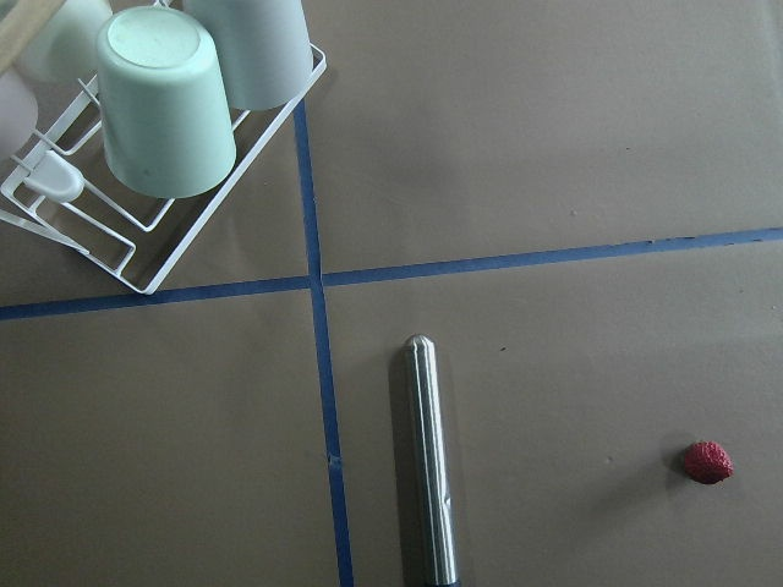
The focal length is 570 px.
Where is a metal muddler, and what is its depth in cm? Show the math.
Location: (420, 349)
Endpoints: (416, 462), (446, 459)
Size in the image = √((446 − 416)² + (462 − 459)²) = 30 px
True size ≈ 2.2 cm
Depth = focal length × true size / size in the image = 570 × 2.2 / 30 = 41.8 cm
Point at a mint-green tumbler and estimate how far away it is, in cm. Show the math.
Location: (169, 147)
Endpoints: (101, 112), (224, 91)
Size in the image = √((224 − 101)² + (112 − 91)²) = 125 px
True size ≈ 6.4 cm
Depth = focal length × true size / size in the image = 570 × 6.4 / 125 = 29.2 cm
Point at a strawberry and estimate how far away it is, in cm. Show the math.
Location: (707, 464)
Endpoints: (708, 442), (708, 483)
Size in the image = 483 − 442 = 41 px
True size ≈ 2.9 cm
Depth = focal length × true size / size in the image = 570 × 2.9 / 41 = 40.3 cm
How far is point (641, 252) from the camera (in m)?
0.448
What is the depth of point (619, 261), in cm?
44.6
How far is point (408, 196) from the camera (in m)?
0.440
